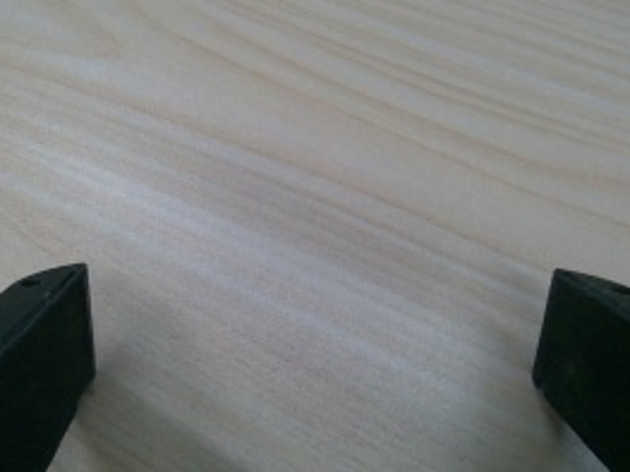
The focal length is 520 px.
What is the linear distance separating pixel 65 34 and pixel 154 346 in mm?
97

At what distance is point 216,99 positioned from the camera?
0.137 m

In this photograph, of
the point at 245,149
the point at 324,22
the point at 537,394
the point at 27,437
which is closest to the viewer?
the point at 27,437

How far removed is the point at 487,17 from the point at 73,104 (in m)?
0.120

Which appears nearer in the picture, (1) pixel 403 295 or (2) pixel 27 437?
(2) pixel 27 437

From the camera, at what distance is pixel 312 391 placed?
10.3 cm

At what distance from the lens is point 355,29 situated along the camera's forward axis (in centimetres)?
15.3

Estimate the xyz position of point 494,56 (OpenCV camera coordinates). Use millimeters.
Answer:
(49, -50, 152)

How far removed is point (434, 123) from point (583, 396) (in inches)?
3.10

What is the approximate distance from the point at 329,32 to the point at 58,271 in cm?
10.6

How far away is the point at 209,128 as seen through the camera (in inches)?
5.21

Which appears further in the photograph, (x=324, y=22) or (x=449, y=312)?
(x=324, y=22)

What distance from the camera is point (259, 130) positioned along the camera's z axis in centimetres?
13.3

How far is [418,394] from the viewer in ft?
0.345

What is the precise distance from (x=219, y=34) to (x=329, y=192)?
0.061 metres

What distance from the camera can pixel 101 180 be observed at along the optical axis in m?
0.122

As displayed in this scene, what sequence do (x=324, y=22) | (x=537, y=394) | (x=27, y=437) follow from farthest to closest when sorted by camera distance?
(x=324, y=22) > (x=537, y=394) > (x=27, y=437)

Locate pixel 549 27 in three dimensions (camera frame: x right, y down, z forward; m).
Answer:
(0.067, -0.060, 0.159)

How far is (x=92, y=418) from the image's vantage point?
0.097 m

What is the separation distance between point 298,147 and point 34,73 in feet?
0.249

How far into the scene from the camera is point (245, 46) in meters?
0.147

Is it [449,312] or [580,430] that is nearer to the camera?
[580,430]

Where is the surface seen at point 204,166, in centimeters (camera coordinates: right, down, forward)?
(-2.7, -1.7, 12.7)
